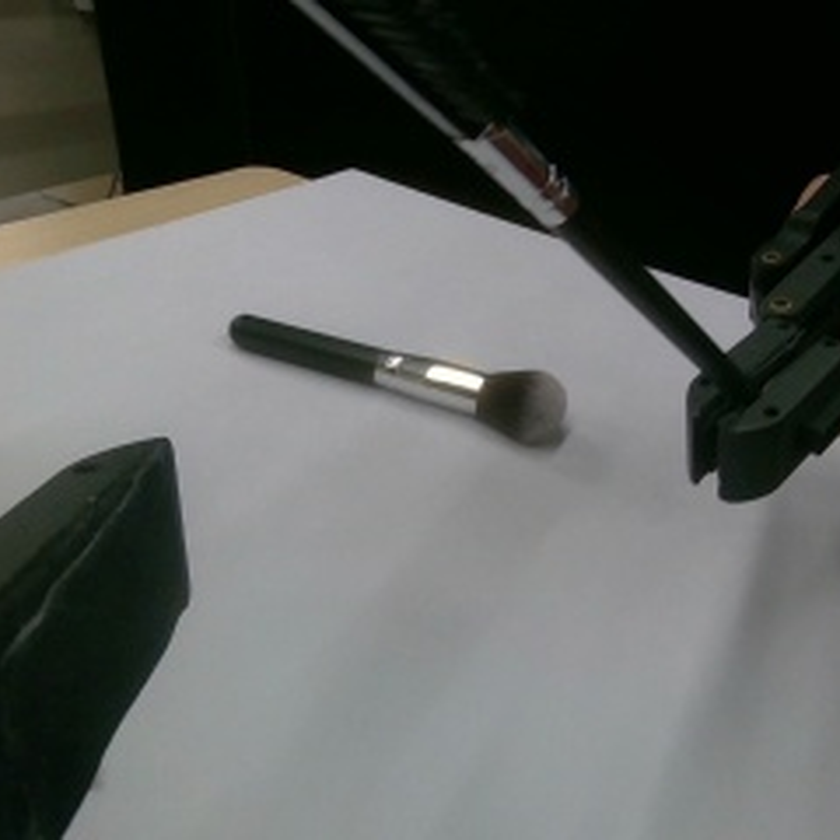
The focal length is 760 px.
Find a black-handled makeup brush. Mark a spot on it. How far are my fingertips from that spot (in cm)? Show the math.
Where the fingertips would meet: at (514, 470), depth ≈ 11.4 cm
Black-handled makeup brush: at (512, 400), depth ≈ 33.1 cm
Ahead = object depth - fingertip depth = 33.1 - 11.4 = 21.7 cm
Right of the fingertips ≈ 1.8 cm
Down from the fingertips ≈ -1.6 cm
Straight-line distance = sqrt(ahead^2 + right^2 + down^2) = sqrt(21.7^2 + 1.8^2 + (-1.6)^2) = 21.8 cm
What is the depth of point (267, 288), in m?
0.429
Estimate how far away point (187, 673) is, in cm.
21.9
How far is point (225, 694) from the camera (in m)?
0.215
